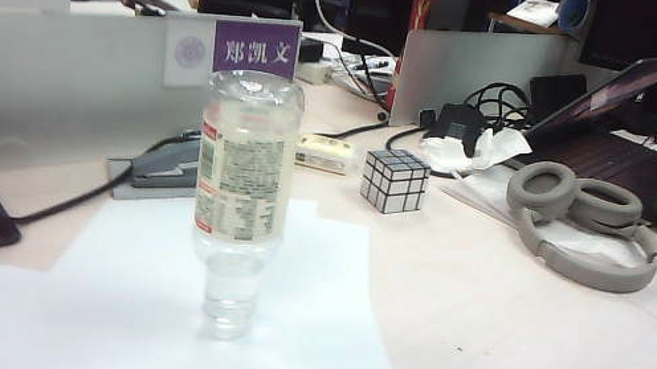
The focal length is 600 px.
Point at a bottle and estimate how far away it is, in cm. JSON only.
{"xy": [240, 196], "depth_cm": 39.7}
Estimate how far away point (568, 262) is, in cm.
65.4
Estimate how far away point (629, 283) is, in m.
0.647
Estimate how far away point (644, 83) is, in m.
1.031
